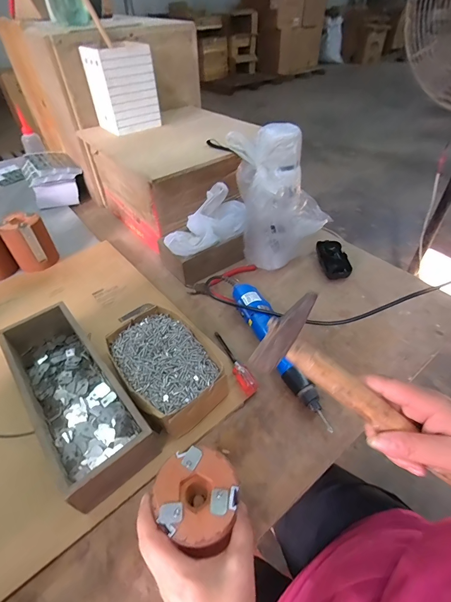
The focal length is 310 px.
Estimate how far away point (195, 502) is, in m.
0.28
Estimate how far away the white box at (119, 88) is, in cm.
66.9
